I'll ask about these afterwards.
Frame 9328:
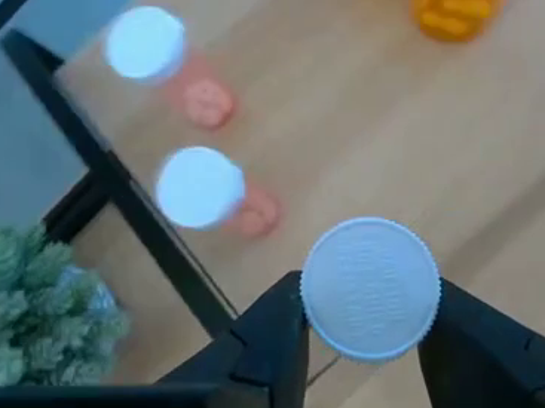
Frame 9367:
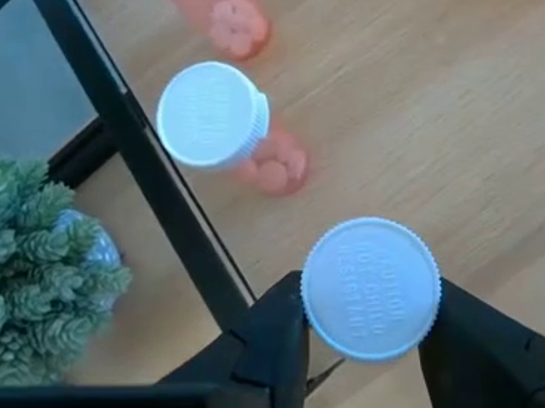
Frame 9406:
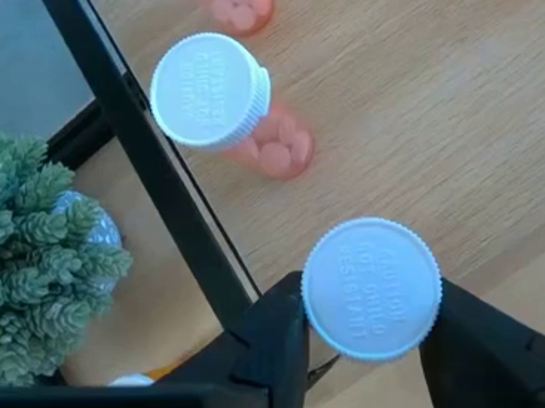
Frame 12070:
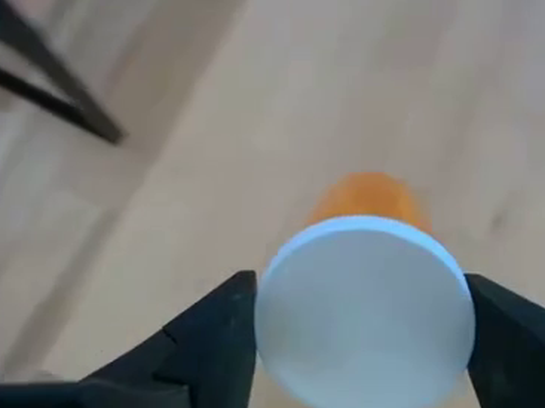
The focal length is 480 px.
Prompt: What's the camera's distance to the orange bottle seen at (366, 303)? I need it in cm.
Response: In this image, the depth of the orange bottle seen at (366, 303) is roughly 9.6 centimeters.

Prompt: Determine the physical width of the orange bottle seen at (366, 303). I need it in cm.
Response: The span of the orange bottle seen at (366, 303) from edge to edge is 4.5 centimeters.

